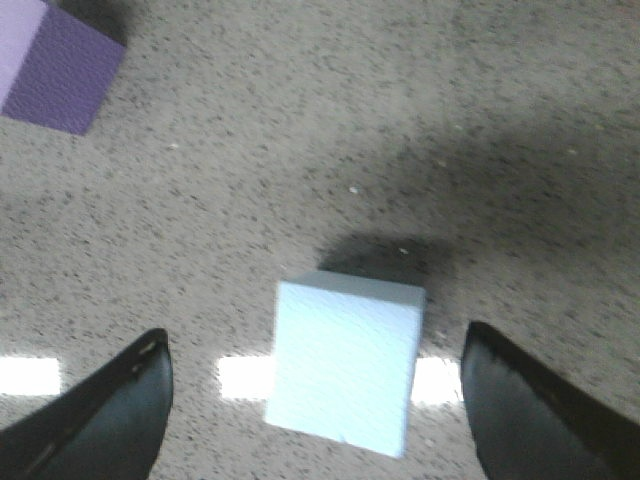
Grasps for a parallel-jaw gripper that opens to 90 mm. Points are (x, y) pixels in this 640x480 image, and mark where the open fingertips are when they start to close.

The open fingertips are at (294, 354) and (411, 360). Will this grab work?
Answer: No

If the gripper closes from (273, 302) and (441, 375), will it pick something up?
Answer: Yes

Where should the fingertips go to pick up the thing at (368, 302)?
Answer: [[270, 332], [441, 367]]

